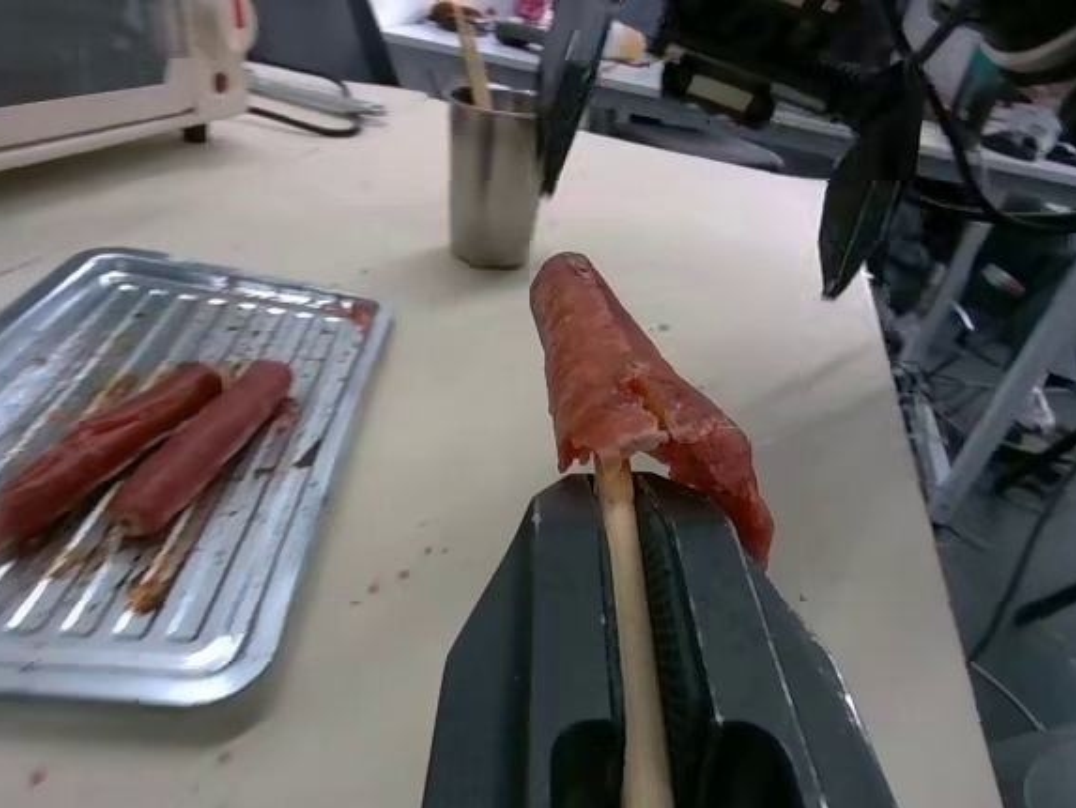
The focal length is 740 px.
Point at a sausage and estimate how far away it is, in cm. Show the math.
Pixel: (190, 459)
Edges: (184, 427), (223, 465)
Apparent span = √((223 − 184)² + (465 − 427)²) = 54 px
True span ≈ 1.7 cm
Depth = focal length × true span ÷ apparent span = 740 × 1.7 ÷ 54 = 23.3 cm
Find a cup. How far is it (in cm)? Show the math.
Pixel: (494, 158)
Edges: (494, 87), (494, 267)
Apparent span = 267 − 87 = 180 px
True span ≈ 10.3 cm
Depth = focal length × true span ÷ apparent span = 740 × 10.3 ÷ 180 = 42.3 cm
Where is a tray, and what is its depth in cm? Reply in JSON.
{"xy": [53, 628], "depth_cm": 18.1}
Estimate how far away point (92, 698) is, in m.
0.165
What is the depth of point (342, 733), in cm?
17.6
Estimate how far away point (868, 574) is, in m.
0.261
